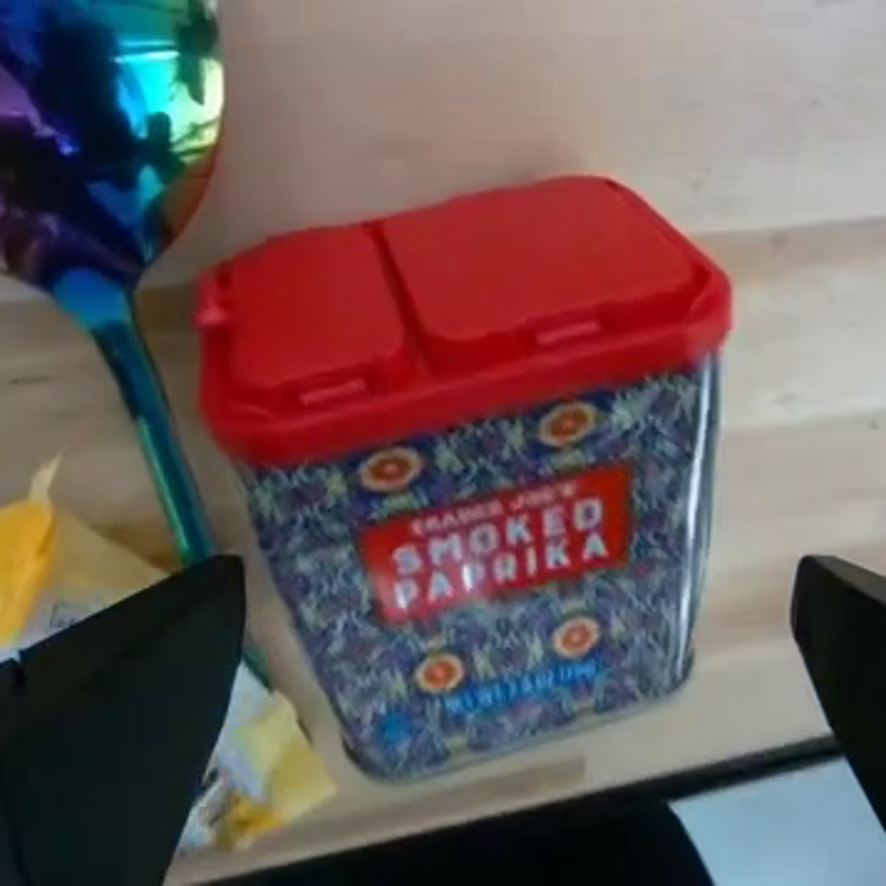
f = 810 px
Q: Tell the distance of the fingers tips to the iridescent spoon at (x=50, y=142).
A. 40 millimeters
B. 156 millimeters
C. 79 millimeters
A: C. 79 millimeters
